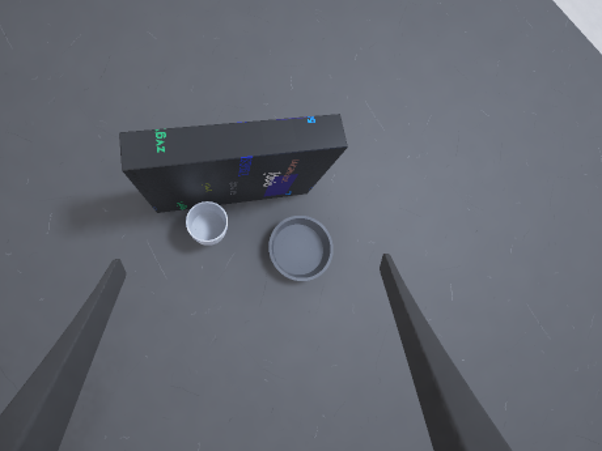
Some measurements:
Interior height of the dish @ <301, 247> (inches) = 0.6
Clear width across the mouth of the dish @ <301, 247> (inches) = 2.9
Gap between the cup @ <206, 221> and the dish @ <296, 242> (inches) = 2.1
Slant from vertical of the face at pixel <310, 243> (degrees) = 90
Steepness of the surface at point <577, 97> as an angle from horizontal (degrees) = 0
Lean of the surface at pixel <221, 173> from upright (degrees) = 0
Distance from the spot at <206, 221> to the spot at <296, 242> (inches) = 4.7
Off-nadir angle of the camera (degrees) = 17
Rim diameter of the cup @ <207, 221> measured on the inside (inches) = 1.7
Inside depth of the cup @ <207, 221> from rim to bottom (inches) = 1.6
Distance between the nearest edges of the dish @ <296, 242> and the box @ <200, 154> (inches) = 1.2
